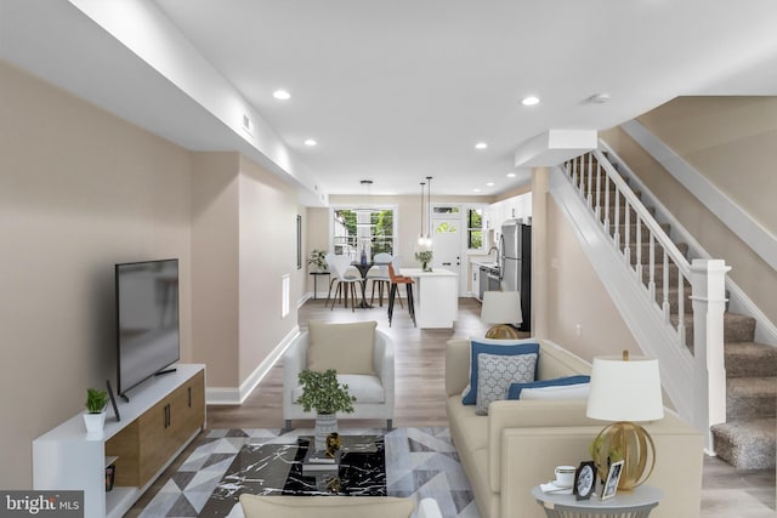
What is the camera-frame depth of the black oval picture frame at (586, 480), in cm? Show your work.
Opposite edges: (588, 460), (582, 500)
Real size parallel to the image plane ≈ 14.6 cm
Size in pixels = √((588 − 582)² + (500 − 460)²) = 40 px
Focal length ≈ 490 px
Depth = focal length × real size / size in pixels = 490 × 14.6 / 40 = 178.8 cm
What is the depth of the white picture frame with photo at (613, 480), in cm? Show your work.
Opposite edges: (617, 460), (607, 499)
Real size parallel to the image plane ≈ 14.4 cm
Size in pixels = √((617 − 607)² + (499 − 460)²) = 40 px
Depth = focal length × real size / size in pixels = 490 × 14.4 / 40 = 176.4 cm
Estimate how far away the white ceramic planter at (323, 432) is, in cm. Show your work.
Opposite edges: (320, 413), (320, 451)
Real size parallel to the image plane ≈ 20.2 cm
Size in pixels = 451 − 413 = 38 px
Depth = focal length × real size / size in pixels = 490 × 20.2 / 38 = 260.5 cm
